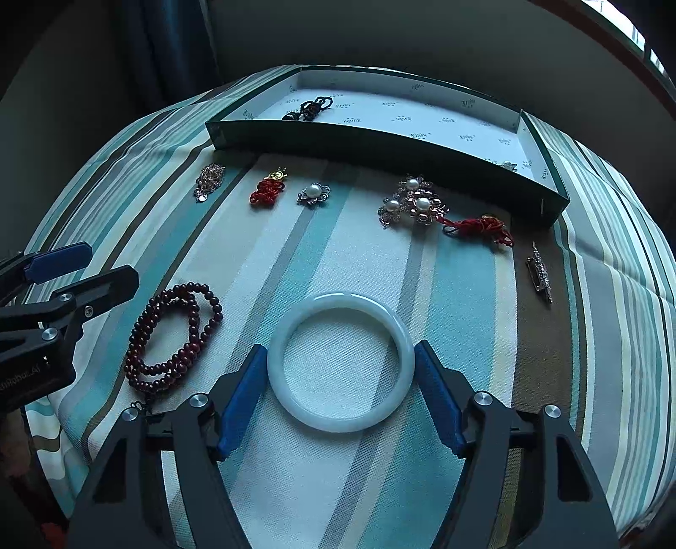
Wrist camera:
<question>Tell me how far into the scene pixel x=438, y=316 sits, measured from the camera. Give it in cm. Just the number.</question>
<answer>13.1</answer>
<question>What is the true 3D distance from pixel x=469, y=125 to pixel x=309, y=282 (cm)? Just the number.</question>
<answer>27.7</answer>
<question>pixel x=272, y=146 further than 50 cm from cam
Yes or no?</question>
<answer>No</answer>
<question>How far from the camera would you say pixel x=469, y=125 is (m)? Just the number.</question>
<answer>0.243</answer>
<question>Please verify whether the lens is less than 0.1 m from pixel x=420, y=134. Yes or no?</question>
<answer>No</answer>
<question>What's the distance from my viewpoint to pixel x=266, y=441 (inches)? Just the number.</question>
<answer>4.0</answer>
